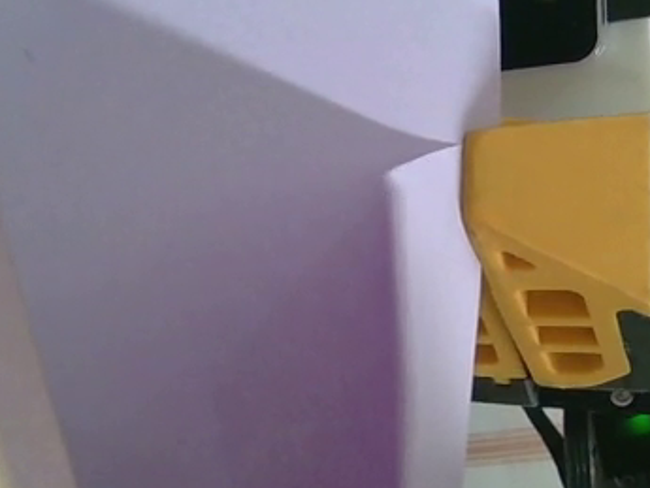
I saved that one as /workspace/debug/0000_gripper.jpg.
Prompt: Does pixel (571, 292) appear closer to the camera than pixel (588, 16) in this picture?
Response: Yes.

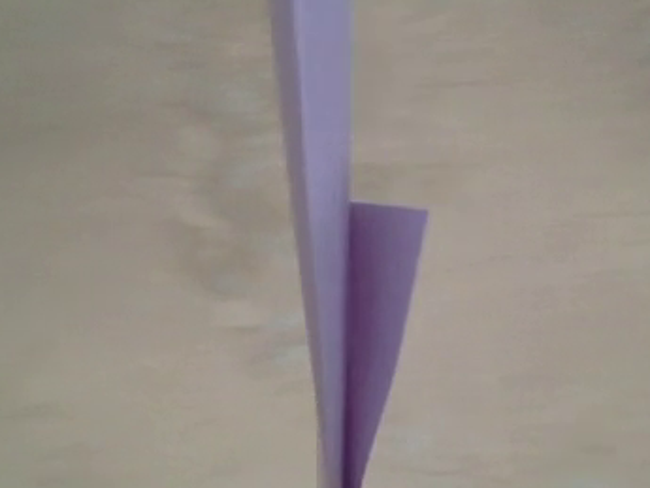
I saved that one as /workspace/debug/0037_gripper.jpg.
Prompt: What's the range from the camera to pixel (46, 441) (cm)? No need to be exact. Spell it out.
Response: Twenty-five centimetres.

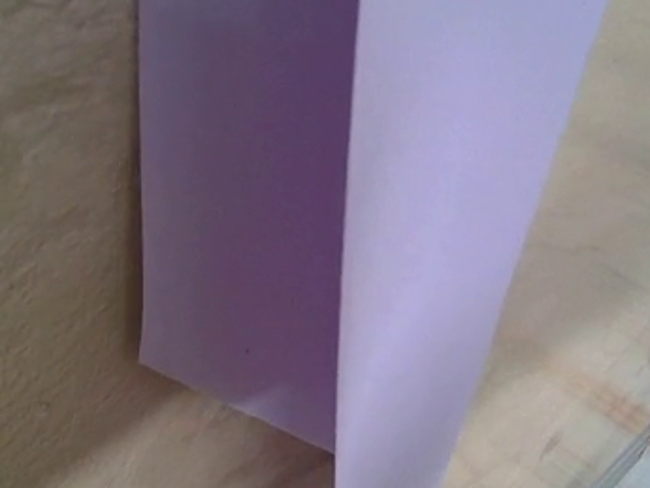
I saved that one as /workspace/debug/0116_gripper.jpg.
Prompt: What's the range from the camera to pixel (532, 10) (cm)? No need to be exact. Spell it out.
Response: Ten centimetres.

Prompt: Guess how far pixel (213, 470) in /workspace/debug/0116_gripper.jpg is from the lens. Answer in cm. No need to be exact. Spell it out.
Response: Twelve centimetres.

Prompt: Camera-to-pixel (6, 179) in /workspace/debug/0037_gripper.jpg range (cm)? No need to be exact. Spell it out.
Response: Twenty-six centimetres.

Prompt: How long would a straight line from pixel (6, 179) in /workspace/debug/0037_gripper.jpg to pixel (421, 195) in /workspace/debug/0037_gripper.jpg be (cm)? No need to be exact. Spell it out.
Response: Fifteen centimetres.

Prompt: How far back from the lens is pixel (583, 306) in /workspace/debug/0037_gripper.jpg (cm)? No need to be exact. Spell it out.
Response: Thirty centimetres.

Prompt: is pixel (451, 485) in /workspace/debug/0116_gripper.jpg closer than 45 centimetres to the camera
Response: Yes.

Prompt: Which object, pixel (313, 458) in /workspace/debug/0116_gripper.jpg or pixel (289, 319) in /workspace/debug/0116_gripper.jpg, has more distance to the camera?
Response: Pixel (313, 458) in /workspace/debug/0116_gripper.jpg.

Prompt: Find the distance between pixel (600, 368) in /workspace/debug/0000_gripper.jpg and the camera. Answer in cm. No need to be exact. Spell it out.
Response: Fourteen centimetres.

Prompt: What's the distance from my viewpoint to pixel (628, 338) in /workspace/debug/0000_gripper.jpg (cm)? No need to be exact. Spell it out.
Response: Thirteen centimetres.

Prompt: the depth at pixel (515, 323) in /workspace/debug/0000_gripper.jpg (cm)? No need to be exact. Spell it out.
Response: Thirteen centimetres.

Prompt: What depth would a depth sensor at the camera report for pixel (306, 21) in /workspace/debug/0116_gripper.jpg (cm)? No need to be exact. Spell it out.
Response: Six centimetres.

